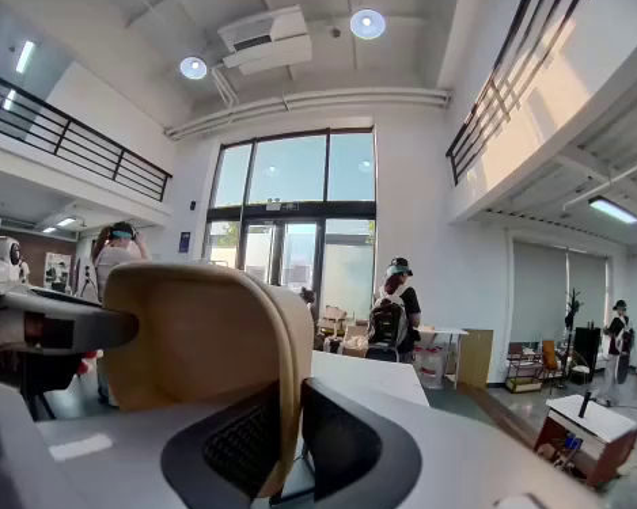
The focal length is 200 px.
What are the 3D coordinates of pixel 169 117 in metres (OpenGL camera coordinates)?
(-3.339, 3.310, -3.655)

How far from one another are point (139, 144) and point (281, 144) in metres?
3.023

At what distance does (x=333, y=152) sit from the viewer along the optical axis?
373.5cm

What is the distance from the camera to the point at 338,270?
11.005 ft

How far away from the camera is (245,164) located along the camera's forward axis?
4.040 m

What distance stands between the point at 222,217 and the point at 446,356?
4.453m

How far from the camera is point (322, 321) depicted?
2.868 meters

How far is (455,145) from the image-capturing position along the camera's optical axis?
8.946ft

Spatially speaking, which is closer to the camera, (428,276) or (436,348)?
(436,348)

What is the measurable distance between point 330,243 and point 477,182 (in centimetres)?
225.9

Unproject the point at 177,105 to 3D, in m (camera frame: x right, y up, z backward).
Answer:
(-3.227, 3.688, -3.735)

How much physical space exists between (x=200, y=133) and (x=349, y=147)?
327.0cm

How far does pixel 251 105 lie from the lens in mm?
3434

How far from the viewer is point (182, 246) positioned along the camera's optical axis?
11.964 feet

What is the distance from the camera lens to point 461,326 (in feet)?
8.565

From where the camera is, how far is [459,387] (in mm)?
2126

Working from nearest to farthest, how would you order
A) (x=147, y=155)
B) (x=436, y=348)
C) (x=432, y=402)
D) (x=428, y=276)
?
(x=432, y=402) < (x=436, y=348) < (x=428, y=276) < (x=147, y=155)

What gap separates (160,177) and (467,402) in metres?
6.642

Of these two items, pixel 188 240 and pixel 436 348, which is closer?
pixel 436 348

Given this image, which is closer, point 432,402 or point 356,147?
point 432,402

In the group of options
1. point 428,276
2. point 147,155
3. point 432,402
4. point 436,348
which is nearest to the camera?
point 432,402

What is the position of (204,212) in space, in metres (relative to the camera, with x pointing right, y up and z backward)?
(-2.318, 0.913, -3.851)

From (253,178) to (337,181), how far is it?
66.63 inches
